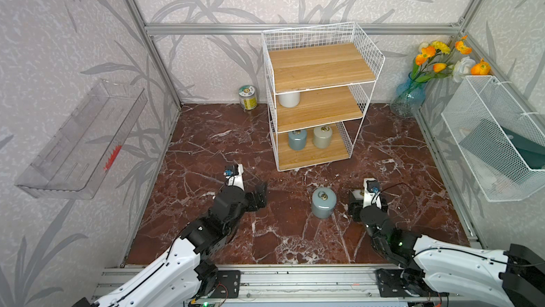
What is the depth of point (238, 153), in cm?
105.6
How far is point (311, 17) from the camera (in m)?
0.955
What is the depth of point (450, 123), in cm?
88.0
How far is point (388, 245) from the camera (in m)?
0.639
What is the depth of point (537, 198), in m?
0.695
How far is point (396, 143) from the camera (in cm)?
108.9
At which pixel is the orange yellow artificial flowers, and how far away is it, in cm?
(435, 59), 105.1 cm
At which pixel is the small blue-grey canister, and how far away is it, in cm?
(298, 137), 99.9 cm
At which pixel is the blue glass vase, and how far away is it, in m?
(408, 99), 1.128 m
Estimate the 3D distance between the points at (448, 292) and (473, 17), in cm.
89.0
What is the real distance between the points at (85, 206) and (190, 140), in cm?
44.2
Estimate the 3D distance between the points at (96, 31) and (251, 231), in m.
0.784
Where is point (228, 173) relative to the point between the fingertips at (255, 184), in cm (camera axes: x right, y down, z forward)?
-5.9, -6.0, -12.3
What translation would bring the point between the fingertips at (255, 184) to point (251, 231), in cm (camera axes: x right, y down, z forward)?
-1.8, 16.4, 3.4
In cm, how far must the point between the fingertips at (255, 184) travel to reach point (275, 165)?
19.2
